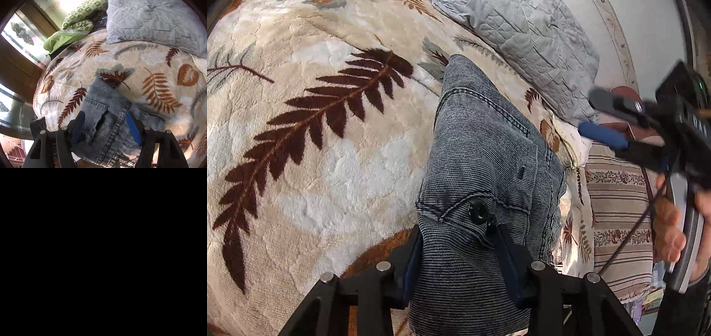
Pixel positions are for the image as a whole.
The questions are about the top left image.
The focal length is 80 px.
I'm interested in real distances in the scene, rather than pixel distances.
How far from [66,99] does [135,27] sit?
43.9 cm

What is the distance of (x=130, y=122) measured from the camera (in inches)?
3.74

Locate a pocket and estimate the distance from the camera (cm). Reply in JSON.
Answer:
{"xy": [95, 110], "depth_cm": 20.8}

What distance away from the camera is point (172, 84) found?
201 mm

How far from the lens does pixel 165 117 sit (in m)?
0.17

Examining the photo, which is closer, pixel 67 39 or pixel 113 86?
pixel 113 86

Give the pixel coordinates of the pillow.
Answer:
(155, 19)

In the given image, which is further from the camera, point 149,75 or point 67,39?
point 67,39

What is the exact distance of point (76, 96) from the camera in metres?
0.30

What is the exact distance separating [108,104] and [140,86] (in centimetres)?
12.3

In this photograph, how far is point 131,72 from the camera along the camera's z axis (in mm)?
269

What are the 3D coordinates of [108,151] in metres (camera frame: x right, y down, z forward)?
(0.009, 0.152, 0.159)

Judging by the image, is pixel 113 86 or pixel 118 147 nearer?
pixel 118 147

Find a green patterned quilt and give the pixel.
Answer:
(80, 19)

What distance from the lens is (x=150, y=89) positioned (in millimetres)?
225

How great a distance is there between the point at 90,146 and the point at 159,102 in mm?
235

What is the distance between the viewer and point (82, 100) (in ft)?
0.95

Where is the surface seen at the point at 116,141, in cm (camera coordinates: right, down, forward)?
(2.7, 12.1, 16.2)

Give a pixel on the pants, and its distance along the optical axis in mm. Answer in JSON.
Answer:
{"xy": [107, 103], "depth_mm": 206}

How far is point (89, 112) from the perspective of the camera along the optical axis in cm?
20.9

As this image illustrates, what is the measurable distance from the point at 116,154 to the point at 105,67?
1.002 ft

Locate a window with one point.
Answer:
(19,32)
